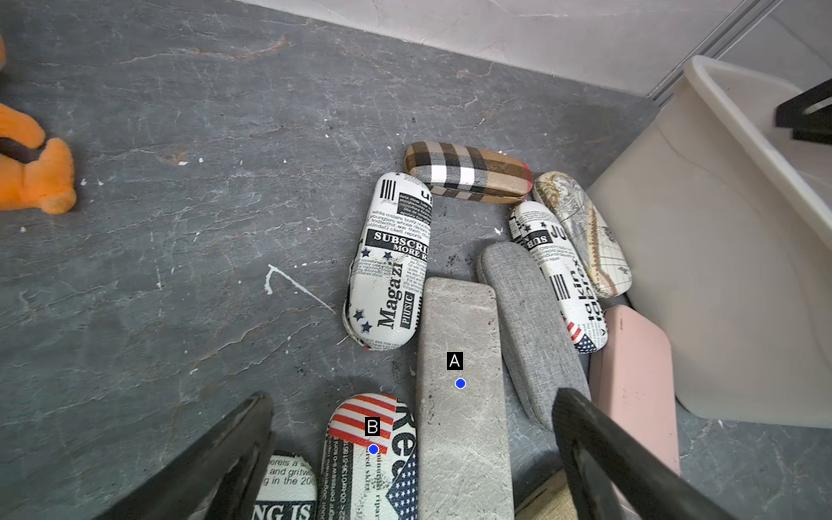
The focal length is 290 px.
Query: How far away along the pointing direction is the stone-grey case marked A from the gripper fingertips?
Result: Approx. 8.9 centimetres
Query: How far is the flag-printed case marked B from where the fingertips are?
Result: Approx. 11.2 centimetres
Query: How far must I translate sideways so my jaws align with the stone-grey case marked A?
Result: Right 3.4 centimetres
